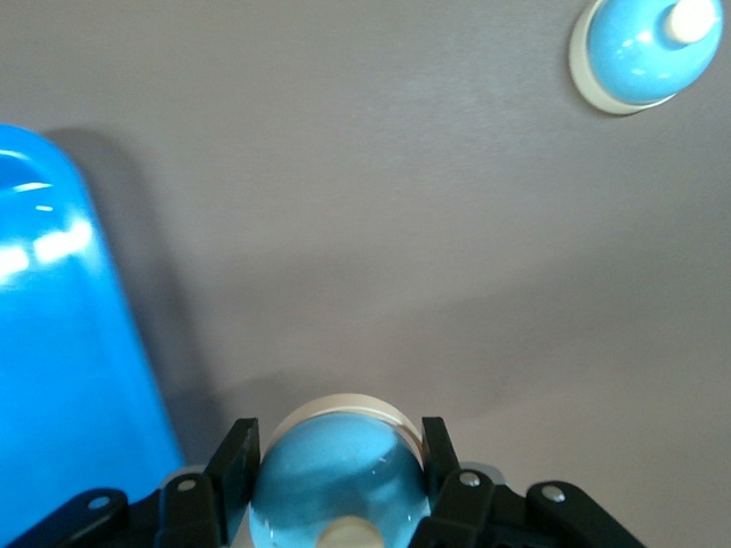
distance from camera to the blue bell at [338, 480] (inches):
5.0
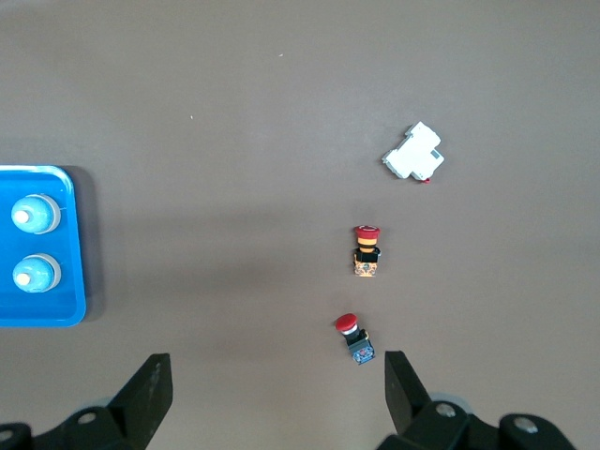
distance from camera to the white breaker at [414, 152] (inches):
21.1
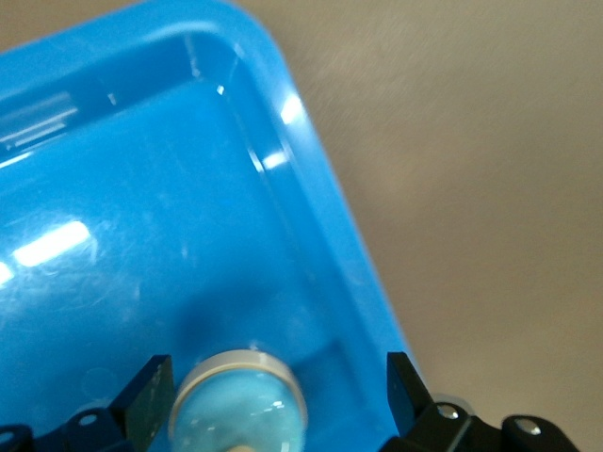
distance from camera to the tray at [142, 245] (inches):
6.5
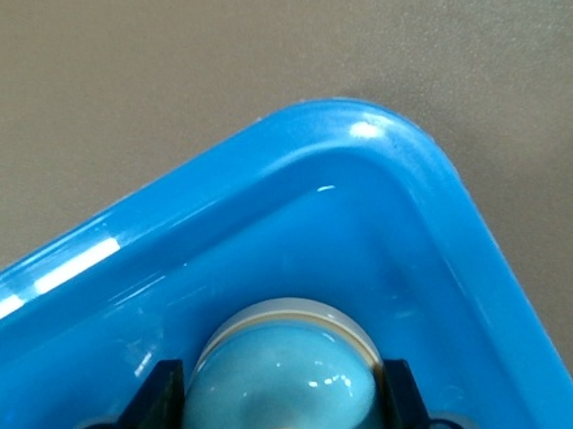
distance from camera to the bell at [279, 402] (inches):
5.0
